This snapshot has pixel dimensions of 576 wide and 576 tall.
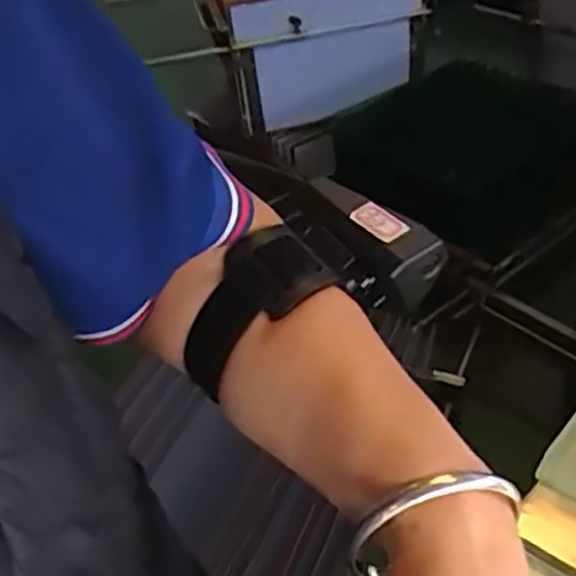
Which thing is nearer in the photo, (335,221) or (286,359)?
(286,359)

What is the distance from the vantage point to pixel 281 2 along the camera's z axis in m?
1.593

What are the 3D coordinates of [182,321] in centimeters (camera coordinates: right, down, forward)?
(-4.3, 1.4, 33.2)

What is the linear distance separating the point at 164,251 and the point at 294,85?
143.1cm

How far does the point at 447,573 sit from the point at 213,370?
0.456ft

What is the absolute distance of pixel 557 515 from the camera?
1.036 ft

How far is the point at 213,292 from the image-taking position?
32.0 cm

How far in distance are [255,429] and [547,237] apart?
1.313 meters

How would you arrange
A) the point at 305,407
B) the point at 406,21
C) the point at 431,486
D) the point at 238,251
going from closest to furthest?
the point at 431,486
the point at 305,407
the point at 238,251
the point at 406,21

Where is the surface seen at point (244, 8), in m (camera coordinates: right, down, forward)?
(-0.089, -0.574, 1.635)

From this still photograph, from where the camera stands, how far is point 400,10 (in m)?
1.618

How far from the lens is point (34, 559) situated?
21.9 centimetres

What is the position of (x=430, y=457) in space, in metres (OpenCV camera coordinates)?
(0.047, 0.055, 0.260)

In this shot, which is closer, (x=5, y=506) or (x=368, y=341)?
(x=5, y=506)

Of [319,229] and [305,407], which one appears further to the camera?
[319,229]

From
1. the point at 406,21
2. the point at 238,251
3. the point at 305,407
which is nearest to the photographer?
the point at 305,407

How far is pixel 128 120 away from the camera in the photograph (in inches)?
10.82

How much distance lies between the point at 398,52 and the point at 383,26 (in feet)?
0.259

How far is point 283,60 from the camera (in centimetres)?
163.3

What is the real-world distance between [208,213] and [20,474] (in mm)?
128

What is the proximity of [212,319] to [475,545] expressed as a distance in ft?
0.460

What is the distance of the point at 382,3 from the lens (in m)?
1.586

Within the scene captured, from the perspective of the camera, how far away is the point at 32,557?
0.218 meters
